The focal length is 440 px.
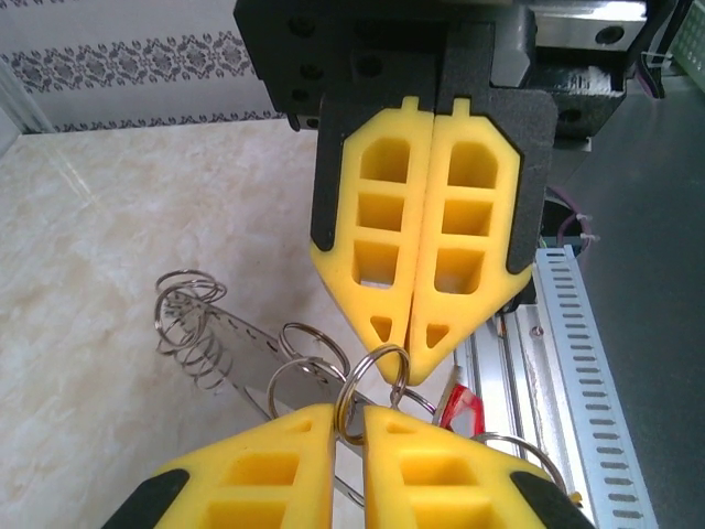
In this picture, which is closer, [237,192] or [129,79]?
[237,192]

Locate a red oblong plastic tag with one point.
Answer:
(462, 407)

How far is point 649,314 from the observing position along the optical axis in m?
0.39

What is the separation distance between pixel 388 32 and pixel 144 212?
54.6 centimetres

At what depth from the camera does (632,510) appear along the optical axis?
0.997ft

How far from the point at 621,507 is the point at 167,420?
1.211 feet

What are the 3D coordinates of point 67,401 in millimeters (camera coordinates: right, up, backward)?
(-268, -129, -414)

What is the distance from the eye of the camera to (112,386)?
41.8 centimetres

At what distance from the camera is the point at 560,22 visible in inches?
4.09

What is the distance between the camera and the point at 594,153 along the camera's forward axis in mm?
533

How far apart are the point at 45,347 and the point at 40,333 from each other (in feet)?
0.08

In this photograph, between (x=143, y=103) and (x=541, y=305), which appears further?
(x=143, y=103)

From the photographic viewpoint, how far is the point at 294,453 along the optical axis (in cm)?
7.1

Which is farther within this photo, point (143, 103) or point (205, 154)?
point (143, 103)

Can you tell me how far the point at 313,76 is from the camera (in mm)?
123

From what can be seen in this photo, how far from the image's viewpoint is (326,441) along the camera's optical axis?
0.07 m

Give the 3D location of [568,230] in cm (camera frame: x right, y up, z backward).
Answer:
(24.1, 4.0, -46.4)

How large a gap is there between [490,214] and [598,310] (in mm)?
370
